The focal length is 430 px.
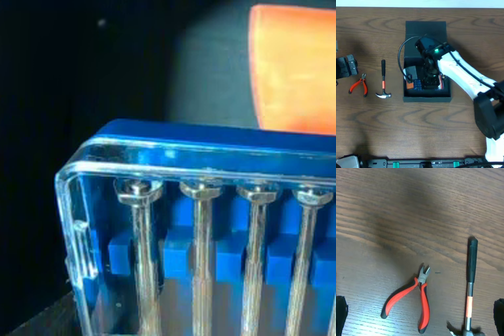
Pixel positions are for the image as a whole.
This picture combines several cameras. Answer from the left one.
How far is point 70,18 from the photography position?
0.469 ft

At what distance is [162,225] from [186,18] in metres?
0.088

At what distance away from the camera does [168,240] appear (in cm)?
7.0

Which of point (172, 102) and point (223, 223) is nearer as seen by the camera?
point (223, 223)

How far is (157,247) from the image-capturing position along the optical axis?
0.073 metres

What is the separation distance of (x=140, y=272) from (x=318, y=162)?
0.035 m

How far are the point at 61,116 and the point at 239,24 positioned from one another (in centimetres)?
6.6

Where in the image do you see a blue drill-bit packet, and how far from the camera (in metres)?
(278, 270), 0.067 metres

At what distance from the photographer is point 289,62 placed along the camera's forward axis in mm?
134

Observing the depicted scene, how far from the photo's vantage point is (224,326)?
0.251 ft

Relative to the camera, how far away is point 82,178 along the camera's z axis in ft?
0.221

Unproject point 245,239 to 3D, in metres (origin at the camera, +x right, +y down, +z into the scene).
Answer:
(0.013, 0.012, 0.069)

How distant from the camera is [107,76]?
0.148m

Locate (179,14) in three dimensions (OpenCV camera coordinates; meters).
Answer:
(0.004, -0.049, 0.139)

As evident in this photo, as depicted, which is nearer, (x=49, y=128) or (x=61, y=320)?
(x=61, y=320)

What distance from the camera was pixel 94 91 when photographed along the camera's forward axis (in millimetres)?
150

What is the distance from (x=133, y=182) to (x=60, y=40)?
3.61 inches
